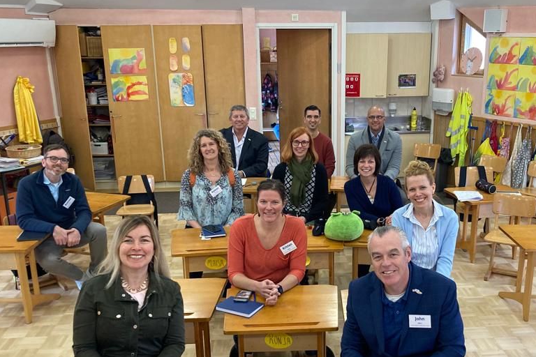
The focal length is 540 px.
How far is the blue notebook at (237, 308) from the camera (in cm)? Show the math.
Edge pixels: (218, 302), (259, 311)
Physical size ≈ 23.3 cm
Size in the image = √((259 − 218)² + (311 − 302)²) = 42 px
Depth = focal length × physical size / size in the image = 540 × 23.3 / 42 = 299.6 cm
